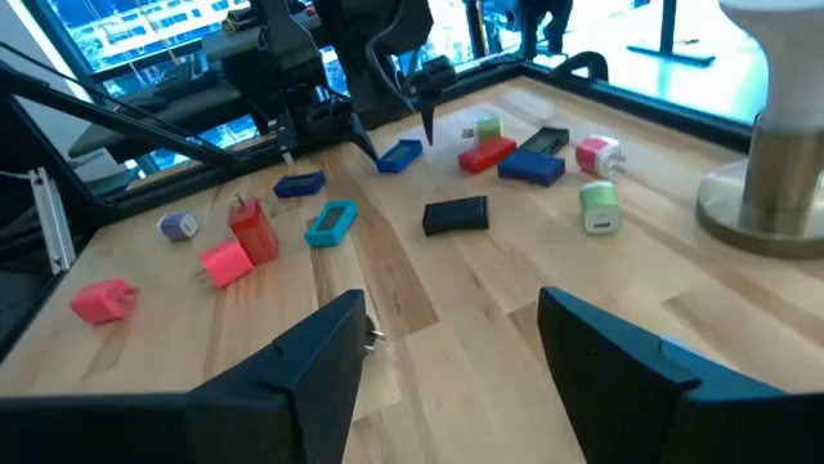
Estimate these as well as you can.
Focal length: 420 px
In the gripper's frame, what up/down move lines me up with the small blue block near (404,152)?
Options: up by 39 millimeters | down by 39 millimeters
down by 39 millimeters
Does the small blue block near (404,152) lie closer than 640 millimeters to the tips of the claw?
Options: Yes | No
Yes
